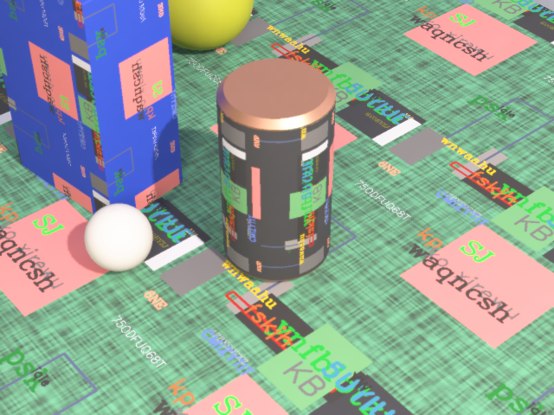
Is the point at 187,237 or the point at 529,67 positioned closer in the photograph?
the point at 187,237

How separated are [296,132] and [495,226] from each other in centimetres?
17.9

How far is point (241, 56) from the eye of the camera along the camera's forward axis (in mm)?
836

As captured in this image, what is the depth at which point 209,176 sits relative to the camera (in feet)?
2.386

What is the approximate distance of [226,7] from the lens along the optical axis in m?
0.797

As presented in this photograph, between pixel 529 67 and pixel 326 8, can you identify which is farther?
pixel 326 8

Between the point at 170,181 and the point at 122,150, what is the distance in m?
0.059

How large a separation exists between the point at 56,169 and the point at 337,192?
0.184 meters

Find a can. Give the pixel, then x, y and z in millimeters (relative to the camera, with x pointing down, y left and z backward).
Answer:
(276, 167), at (-22, 0, -589)

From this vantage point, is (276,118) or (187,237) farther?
(187,237)

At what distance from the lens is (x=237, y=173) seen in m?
0.602

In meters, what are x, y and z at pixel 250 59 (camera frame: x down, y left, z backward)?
(-0.115, 0.020, -0.833)

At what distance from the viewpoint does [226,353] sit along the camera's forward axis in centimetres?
61.0

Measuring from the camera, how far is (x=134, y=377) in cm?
59.8

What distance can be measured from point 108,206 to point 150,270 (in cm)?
4.8

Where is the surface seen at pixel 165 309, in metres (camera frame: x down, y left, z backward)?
(0.060, 0.066, -0.636)

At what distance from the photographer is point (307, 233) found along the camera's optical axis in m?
0.629

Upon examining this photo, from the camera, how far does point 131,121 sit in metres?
0.655
